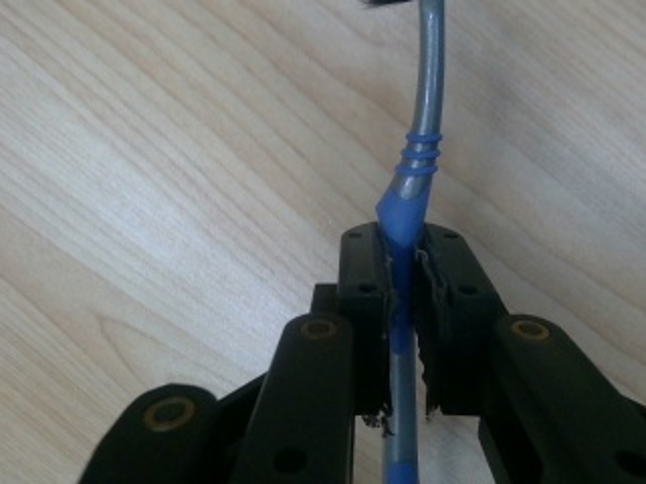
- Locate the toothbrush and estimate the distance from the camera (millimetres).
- [418, 152], 91 mm
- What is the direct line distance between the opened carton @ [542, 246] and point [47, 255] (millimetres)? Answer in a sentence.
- I can't tell, because I don't see any opened carton.
